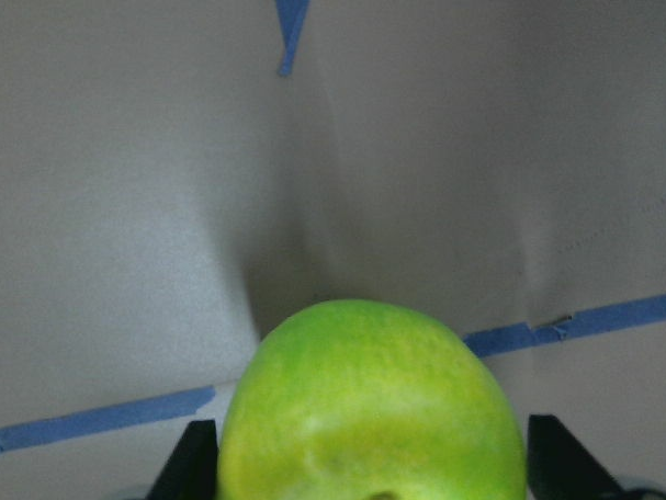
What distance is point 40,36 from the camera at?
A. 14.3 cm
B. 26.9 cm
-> A
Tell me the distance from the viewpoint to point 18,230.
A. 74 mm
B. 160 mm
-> B
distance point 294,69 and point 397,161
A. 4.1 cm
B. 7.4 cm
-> A
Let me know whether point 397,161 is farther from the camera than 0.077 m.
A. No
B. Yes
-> B
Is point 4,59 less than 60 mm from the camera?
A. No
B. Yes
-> A
